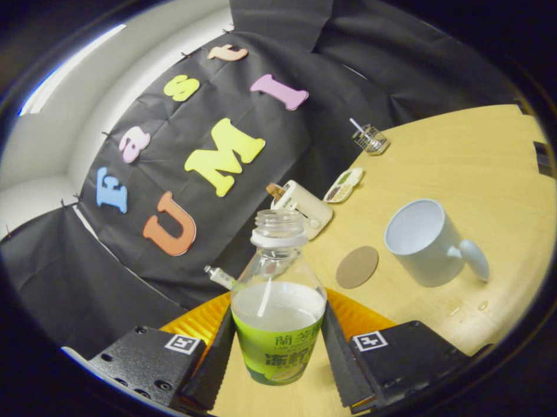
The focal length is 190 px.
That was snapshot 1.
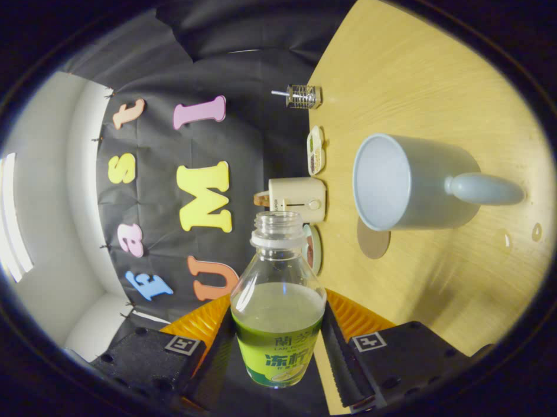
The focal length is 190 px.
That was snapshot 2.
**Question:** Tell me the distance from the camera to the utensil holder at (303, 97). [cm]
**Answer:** 49 cm

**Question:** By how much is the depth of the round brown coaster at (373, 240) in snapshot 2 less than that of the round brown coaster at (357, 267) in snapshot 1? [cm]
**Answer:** 6 cm

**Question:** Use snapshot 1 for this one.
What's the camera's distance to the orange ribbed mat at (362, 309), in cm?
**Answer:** 10 cm

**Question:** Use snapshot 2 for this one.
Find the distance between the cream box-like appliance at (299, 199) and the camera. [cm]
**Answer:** 49 cm

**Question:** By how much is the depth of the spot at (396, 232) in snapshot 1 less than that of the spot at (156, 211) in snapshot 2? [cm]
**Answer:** 67 cm

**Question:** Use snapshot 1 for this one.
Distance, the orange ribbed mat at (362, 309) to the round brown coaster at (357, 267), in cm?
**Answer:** 26 cm

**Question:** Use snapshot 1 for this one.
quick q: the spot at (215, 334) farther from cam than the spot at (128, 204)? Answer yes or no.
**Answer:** no

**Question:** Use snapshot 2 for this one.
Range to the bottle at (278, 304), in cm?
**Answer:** 9 cm

